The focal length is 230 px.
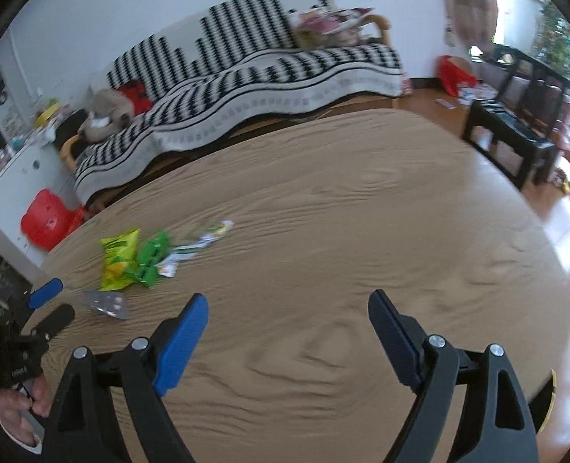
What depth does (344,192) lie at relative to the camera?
0.898 feet

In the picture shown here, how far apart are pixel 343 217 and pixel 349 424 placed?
0.667 feet

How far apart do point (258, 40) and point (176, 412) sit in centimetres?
146.1

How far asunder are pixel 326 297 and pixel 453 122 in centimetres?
154.3

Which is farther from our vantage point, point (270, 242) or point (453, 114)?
point (453, 114)

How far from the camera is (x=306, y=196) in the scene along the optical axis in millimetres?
285

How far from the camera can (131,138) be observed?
77.0 cm

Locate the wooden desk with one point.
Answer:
(326,232)

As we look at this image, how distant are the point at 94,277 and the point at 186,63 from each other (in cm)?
124.9

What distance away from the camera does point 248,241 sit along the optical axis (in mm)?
263

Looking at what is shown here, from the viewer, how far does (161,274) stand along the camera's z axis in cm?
25.7

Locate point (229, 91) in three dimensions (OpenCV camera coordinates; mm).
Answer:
(-207, -516, 730)

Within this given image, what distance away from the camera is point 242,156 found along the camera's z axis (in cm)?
38.8

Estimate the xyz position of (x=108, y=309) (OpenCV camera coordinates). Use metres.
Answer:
(-0.226, 0.099, 0.222)

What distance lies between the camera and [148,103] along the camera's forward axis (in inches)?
39.84

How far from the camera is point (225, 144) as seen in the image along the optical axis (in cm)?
84.7

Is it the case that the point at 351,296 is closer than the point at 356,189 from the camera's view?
Yes
